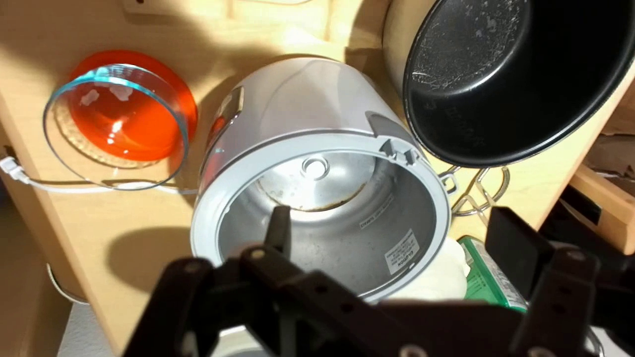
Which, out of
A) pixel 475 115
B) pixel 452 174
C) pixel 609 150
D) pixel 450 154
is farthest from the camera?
pixel 609 150

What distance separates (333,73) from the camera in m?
0.411

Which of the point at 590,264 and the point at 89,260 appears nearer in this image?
the point at 590,264

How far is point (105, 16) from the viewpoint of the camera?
41.4 centimetres

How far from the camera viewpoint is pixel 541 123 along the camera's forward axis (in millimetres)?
446

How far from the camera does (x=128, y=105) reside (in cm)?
47.4

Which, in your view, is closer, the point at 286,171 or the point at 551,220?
the point at 286,171

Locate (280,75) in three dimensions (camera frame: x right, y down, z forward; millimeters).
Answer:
(-46, -119, 415)

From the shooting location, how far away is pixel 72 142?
506 millimetres

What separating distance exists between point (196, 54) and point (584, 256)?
450mm

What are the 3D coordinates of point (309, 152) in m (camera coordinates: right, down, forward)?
(-0.009, -0.023, 0.313)

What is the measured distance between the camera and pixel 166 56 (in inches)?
17.73

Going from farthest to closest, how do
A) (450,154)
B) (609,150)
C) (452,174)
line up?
(609,150) > (452,174) > (450,154)

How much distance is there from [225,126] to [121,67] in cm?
15.3

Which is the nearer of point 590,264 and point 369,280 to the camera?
point 590,264

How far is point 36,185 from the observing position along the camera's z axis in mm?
536

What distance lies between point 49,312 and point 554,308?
97.7 centimetres

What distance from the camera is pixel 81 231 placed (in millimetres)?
607

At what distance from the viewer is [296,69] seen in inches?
16.65

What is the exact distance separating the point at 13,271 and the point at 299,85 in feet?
2.580

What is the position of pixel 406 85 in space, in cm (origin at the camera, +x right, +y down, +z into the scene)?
(8.4, -9.2, 35.3)

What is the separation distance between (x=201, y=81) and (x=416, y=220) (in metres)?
0.326

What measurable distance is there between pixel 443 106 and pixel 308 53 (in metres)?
0.206
